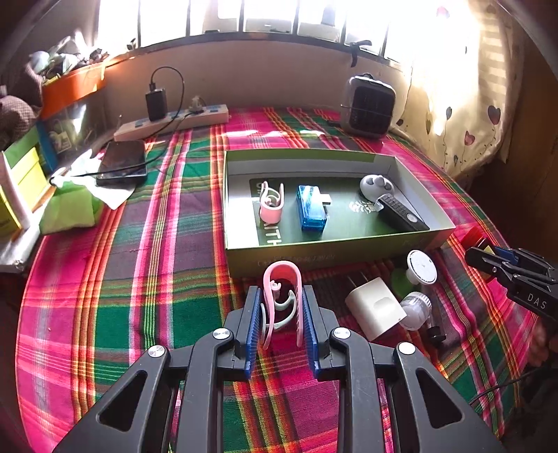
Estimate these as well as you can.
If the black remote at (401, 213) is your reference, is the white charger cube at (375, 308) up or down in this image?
Down.
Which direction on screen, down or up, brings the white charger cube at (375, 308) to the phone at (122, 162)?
Up.
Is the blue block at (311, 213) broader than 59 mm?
No.
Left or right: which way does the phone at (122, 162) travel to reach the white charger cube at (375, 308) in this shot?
Right.
